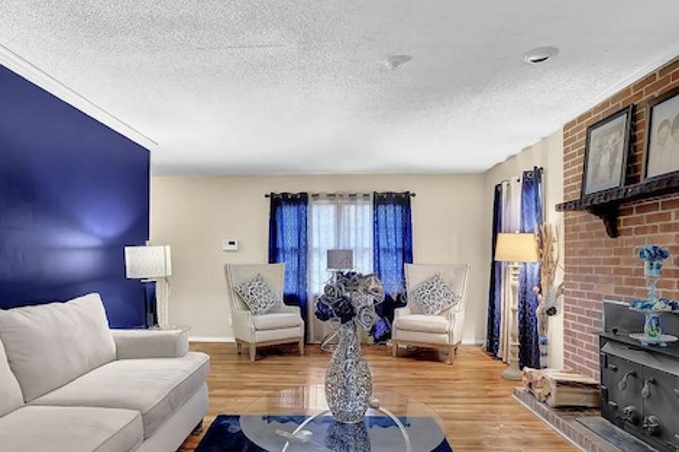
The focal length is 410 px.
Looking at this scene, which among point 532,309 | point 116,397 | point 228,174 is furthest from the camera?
point 228,174

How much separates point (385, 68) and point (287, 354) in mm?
3560

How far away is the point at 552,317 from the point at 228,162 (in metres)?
3.88

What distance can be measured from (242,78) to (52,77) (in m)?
1.23

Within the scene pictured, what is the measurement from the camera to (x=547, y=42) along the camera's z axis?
238 centimetres

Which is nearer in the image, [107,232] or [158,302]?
[107,232]

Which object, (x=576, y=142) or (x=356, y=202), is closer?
(x=576, y=142)

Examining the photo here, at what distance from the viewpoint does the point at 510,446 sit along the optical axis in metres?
2.59

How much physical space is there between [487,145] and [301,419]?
345 cm

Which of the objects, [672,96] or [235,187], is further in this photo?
[235,187]

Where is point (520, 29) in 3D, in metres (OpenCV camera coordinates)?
(0.91, -0.99, 2.24)

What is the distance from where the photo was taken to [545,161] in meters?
4.12

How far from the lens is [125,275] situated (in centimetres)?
365

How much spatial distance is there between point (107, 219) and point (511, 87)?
130 inches

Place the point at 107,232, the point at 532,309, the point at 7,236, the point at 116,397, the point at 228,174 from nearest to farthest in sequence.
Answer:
the point at 116,397 < the point at 7,236 < the point at 107,232 < the point at 532,309 < the point at 228,174

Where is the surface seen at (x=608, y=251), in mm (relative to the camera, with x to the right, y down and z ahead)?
(1904, 192, 3032)

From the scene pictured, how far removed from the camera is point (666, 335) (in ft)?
7.89

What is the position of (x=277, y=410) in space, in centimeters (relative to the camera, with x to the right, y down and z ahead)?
(-33, 98, 210)

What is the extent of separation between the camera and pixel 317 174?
19.2 ft

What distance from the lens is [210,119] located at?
346 centimetres

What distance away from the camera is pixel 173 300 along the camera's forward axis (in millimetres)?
5712

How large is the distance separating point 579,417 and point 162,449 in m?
2.68

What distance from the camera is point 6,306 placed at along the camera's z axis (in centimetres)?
226
